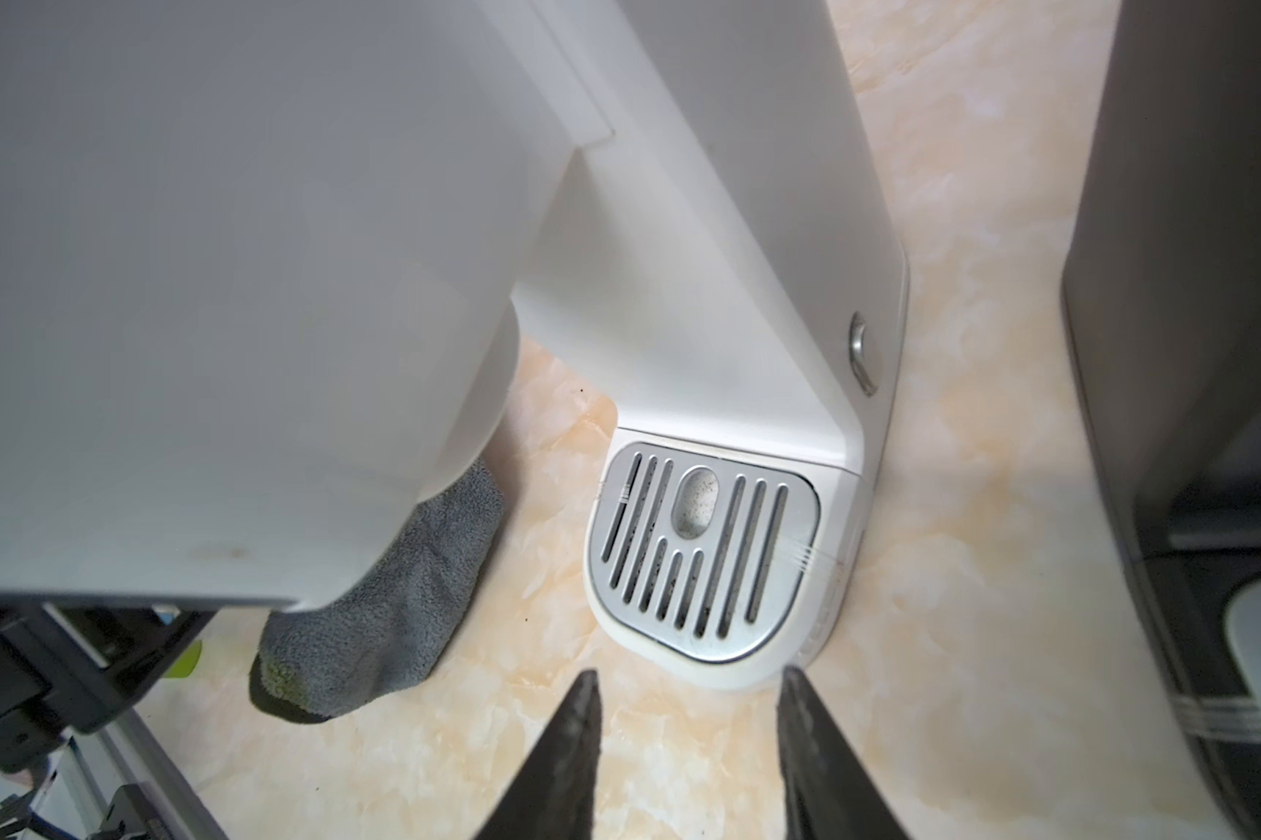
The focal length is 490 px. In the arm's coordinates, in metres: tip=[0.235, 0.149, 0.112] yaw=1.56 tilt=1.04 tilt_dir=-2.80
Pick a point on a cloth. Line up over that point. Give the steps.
Cloth: at (358, 649)
Going straight down, the gripper lands at: (837, 701)
Error right in the image ≈ -0.234 m
Error up in the image ≈ 0.020 m
Image right, in the arm's axes = (cos(yaw), sin(yaw)) = (cos(1.56), sin(1.56)) = (0.011, 1.000)
Image up, in the arm's axes = (-sin(yaw), cos(yaw)) = (-1.000, 0.011)
Move = error right × image right + error up × image up = -0.234 × (0.011, 1.000) + 0.020 × (-1.000, 0.011) = (-0.023, -0.234) m
New position = tip + move = (0.235, 0.149) + (-0.023, -0.234) = (0.212, -0.085) m
Distance to move = √((-0.023)² + (-0.234)²) = 0.235 m
Lined up before moving (within 0.02 m)? 0.235 ≥ 0.02, so no
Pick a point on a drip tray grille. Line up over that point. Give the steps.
Drip tray grille: at (701, 536)
Going straight down, the gripper lands at: (837, 701)
Error right in the image ≈ -0.039 m
Error up in the image ≈ 0.054 m
Image right, in the arm's axes = (cos(yaw), sin(yaw)) = (cos(1.56), sin(1.56)) = (0.011, 1.000)
Image up, in the arm's axes = (-sin(yaw), cos(yaw)) = (-1.000, 0.011)
Move = error right × image right + error up × image up = -0.039 × (0.011, 1.000) + 0.054 × (-1.000, 0.011) = (-0.054, -0.038) m
New position = tip + move = (0.235, 0.149) + (-0.054, -0.038) = (0.181, 0.111) m
Distance to move = √((-0.054)² + (-0.038)²) = 0.066 m
Lined up before moving (within 0.02 m)? 0.066 ≥ 0.02, so no
